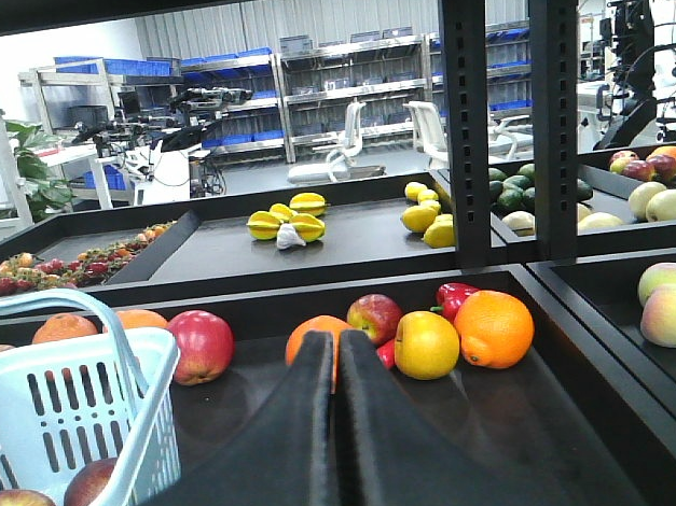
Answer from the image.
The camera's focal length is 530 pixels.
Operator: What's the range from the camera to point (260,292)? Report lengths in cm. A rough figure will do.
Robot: 83 centimeters
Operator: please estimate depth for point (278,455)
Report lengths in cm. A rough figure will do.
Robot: 7 centimeters
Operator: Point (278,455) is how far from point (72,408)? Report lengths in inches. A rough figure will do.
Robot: 22 inches
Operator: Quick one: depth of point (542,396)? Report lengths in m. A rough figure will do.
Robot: 0.61 meters
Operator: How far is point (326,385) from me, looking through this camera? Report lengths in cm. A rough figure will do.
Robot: 9 centimeters
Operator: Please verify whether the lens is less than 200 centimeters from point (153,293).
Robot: yes
